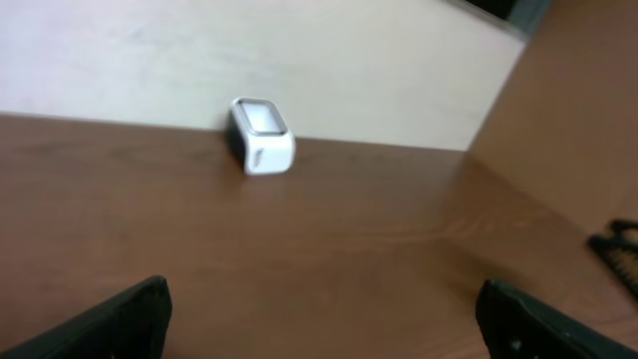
- the white barcode scanner at 260,139 sideways correction: Left 0.096 meters
- fingertips to the white barcode scanner at 260,139 along approach axis: 0.415 meters
